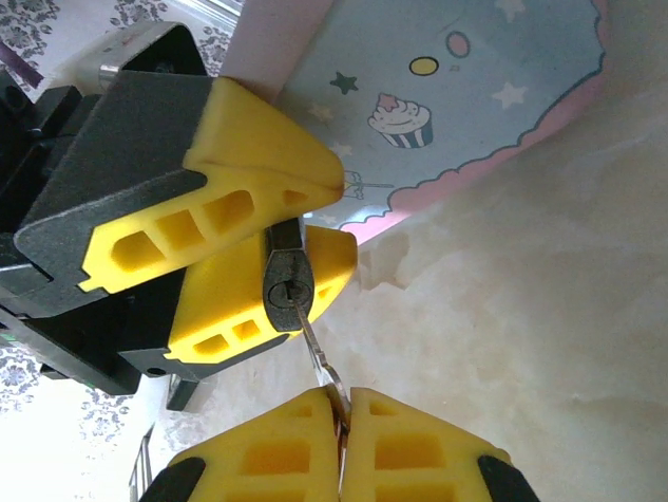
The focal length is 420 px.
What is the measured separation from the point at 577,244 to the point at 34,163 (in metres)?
0.144

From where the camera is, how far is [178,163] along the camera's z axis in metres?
0.086

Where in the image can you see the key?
(313, 341)

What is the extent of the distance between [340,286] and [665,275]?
80mm

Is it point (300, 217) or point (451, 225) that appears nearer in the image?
point (300, 217)

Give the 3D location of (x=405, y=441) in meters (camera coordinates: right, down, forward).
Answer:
(0.012, 0.033, 0.071)

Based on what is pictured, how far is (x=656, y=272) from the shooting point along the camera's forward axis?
9.2 cm

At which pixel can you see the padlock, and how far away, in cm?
(286, 276), 10.2 cm

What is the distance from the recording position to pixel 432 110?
0.111 m

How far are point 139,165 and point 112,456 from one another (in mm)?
734

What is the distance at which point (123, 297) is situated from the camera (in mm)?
128

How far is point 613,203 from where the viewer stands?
0.105 meters

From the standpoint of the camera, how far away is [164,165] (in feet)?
0.282

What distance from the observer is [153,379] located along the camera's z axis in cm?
68.4

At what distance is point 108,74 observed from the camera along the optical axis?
148mm

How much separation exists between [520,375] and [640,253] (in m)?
0.043

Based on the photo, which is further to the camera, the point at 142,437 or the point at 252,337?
the point at 142,437

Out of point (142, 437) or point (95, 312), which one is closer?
point (95, 312)

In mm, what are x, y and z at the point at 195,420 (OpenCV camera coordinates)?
(-137, 168, 407)
